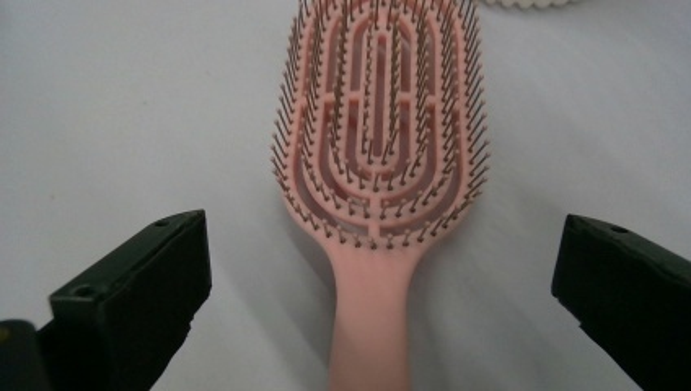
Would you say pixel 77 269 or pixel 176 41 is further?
pixel 176 41

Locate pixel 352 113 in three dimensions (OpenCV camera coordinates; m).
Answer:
(0.003, -0.031, 0.132)

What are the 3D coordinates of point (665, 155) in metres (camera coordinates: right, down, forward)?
(0.120, -0.015, 0.132)

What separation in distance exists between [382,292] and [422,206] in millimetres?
31

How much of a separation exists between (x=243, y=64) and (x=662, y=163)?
0.169 m

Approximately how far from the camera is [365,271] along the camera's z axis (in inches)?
4.11

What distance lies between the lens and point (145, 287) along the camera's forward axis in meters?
0.062

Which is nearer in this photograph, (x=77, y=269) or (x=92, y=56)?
(x=77, y=269)

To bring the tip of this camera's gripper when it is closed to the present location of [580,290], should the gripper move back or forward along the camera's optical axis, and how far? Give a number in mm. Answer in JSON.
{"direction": "back", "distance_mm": 32}

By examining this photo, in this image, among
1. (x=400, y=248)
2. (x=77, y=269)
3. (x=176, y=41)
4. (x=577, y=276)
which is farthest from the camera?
(x=176, y=41)

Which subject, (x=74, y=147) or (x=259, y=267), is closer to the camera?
(x=259, y=267)

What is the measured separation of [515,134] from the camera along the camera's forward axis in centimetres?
13.7

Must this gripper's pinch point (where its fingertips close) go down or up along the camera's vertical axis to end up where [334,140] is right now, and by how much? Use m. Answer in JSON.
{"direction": "up", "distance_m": 0.026}

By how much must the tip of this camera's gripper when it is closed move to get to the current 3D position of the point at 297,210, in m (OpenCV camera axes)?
(-0.025, -0.001, 0.005)

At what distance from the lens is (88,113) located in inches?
5.98

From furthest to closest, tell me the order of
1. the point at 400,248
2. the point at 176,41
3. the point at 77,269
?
the point at 176,41, the point at 77,269, the point at 400,248

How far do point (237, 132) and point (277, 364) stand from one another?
8.8cm

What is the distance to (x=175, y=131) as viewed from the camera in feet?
0.478

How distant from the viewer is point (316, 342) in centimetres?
11.8

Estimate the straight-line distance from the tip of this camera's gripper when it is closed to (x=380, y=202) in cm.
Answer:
0.6

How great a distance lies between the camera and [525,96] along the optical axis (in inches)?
5.57

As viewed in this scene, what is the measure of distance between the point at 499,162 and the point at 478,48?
5.2cm

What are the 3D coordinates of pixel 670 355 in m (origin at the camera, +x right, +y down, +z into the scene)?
(0.057, 0.028, 0.062)

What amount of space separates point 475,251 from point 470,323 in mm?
24

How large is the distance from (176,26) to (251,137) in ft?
0.230

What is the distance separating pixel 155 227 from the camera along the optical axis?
0.077m

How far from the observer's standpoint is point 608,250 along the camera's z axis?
0.235 ft
